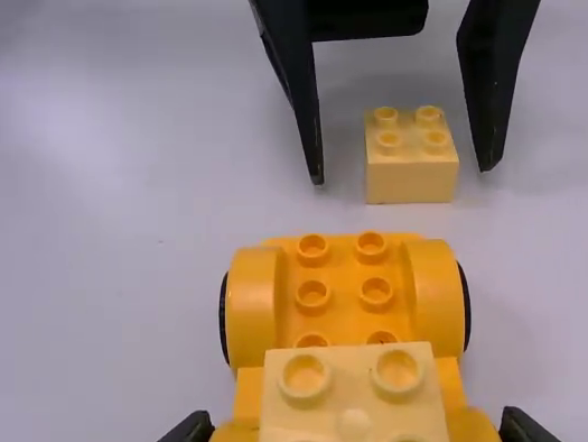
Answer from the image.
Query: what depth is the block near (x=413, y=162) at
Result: 153 millimetres
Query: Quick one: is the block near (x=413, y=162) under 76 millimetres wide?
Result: Yes
